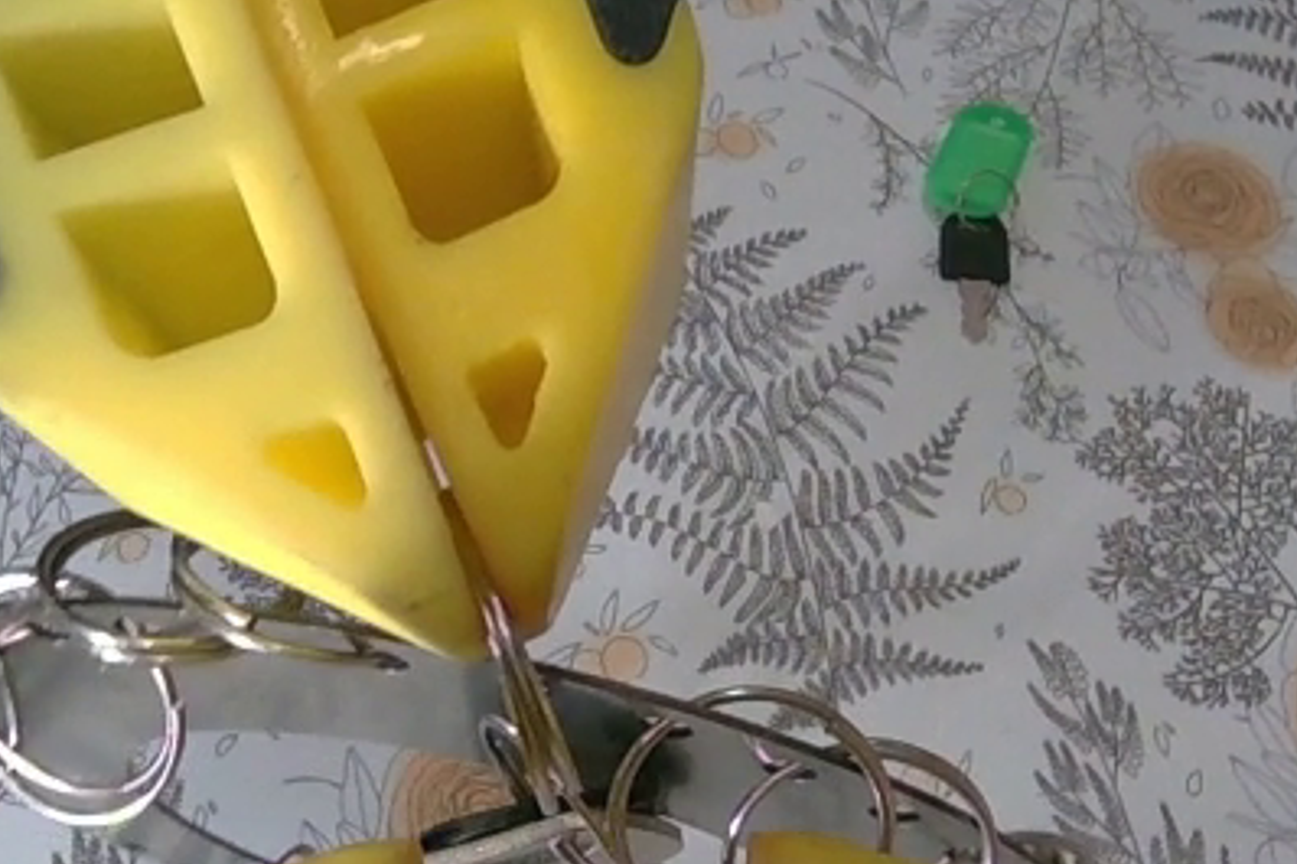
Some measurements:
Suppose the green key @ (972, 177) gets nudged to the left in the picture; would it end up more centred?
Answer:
yes
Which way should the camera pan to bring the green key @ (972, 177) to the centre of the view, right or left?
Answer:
right
